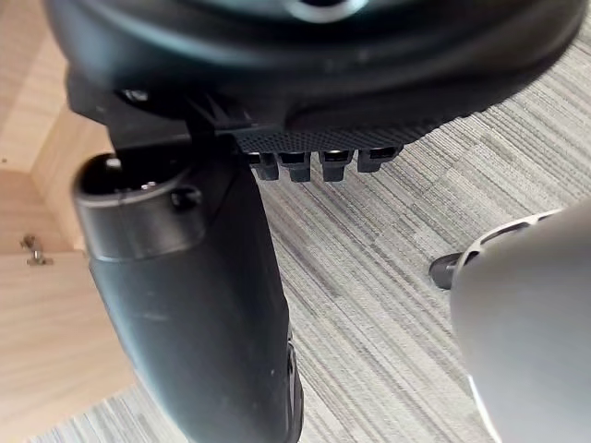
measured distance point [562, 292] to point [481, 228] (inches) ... 16.0
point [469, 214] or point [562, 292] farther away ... point [469, 214]
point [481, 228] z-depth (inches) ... 18.6
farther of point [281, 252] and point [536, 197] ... point [281, 252]
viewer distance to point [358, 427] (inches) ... 22.0
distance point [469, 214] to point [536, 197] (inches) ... 3.9
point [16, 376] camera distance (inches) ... 20.9
